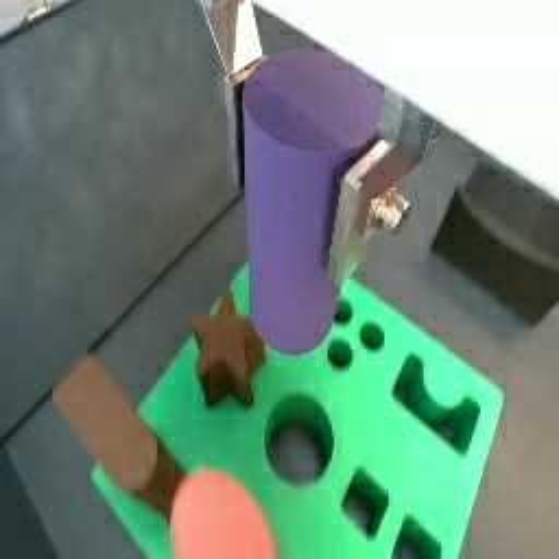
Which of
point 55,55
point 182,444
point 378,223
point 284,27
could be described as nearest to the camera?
point 378,223

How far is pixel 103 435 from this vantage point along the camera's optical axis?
163 mm

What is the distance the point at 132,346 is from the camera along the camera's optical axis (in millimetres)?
351

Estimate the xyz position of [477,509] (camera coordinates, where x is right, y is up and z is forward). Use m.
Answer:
(0.170, -0.142, 0.281)

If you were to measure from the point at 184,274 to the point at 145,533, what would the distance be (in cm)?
20.6

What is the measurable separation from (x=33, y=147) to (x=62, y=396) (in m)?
0.227

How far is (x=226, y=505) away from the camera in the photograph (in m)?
0.148

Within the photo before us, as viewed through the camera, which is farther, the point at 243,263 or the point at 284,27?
the point at 284,27

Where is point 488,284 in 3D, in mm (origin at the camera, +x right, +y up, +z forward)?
(231, -2, 365)

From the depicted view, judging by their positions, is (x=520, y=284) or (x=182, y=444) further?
(x=520, y=284)

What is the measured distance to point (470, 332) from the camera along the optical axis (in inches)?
13.79

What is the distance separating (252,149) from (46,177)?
28.2cm

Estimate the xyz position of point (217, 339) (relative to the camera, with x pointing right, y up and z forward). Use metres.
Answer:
(-0.039, -0.030, 0.240)

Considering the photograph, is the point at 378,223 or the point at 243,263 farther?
the point at 243,263

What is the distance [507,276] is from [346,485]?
239mm

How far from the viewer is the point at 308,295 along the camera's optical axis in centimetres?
16.4

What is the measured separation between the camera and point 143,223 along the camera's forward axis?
0.369 meters

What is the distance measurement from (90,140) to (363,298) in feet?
0.951

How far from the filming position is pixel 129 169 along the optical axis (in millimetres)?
359

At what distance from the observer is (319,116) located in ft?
0.410

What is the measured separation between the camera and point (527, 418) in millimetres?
312

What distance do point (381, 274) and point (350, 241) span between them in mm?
271

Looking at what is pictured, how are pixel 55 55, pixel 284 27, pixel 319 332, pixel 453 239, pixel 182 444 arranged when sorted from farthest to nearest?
1. pixel 284 27
2. pixel 453 239
3. pixel 55 55
4. pixel 182 444
5. pixel 319 332
